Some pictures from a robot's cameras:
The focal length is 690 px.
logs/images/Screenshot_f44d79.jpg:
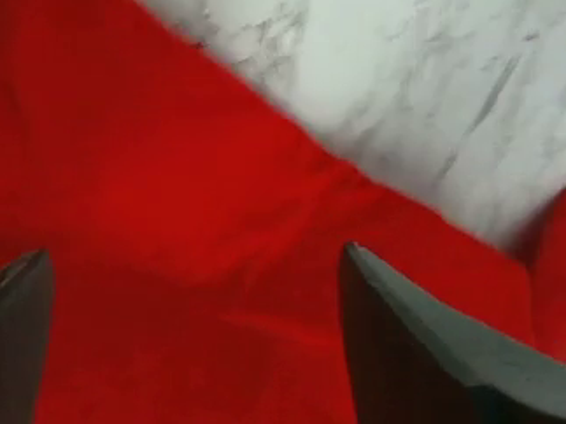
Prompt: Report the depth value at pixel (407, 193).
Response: about 37.2 centimeters

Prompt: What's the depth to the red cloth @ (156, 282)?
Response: about 28.1 centimeters

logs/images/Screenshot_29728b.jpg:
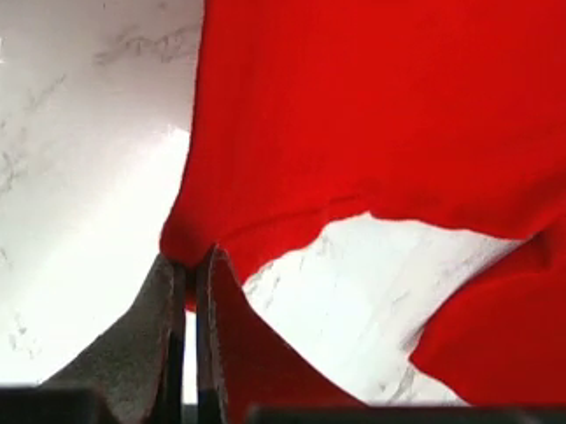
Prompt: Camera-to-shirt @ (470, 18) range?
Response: about 29.9 centimeters

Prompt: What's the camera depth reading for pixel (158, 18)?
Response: about 22.2 centimeters

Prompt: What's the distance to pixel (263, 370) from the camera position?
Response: about 8.4 centimeters

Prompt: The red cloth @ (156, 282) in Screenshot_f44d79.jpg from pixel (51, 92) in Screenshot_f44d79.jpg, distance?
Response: about 9.7 centimeters

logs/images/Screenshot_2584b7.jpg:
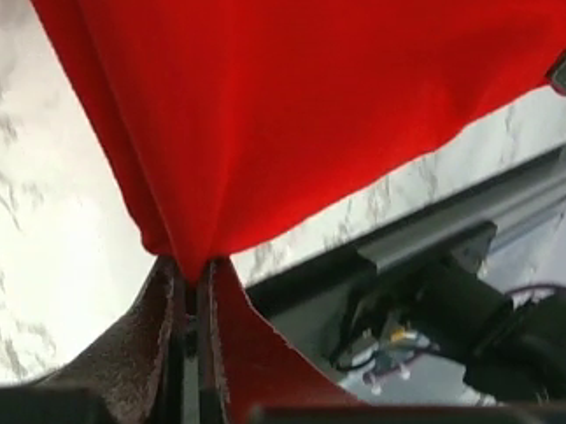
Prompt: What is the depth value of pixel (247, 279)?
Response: about 38.4 centimeters

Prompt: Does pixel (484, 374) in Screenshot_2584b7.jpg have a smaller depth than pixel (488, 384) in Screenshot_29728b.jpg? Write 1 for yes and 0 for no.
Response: 0

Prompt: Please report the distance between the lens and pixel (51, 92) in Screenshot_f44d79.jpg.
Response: about 21.5 centimeters

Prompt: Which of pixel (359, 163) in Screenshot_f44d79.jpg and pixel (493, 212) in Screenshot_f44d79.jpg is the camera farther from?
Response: pixel (493, 212) in Screenshot_f44d79.jpg

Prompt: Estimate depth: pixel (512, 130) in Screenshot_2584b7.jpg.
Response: about 56.1 centimeters

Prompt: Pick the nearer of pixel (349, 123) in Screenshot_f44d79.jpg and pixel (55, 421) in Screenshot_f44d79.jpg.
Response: pixel (55, 421) in Screenshot_f44d79.jpg

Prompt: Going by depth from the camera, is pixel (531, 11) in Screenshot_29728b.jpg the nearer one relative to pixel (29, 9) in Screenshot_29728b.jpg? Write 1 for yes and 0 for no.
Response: 0

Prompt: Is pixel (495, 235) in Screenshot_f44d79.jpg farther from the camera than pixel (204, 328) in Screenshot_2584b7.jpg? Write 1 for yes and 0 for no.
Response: 1

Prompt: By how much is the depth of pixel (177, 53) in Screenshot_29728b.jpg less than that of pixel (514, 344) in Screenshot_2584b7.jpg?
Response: 25.4 centimeters

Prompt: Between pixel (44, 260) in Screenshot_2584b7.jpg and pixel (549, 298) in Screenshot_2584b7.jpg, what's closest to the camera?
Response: pixel (44, 260) in Screenshot_2584b7.jpg

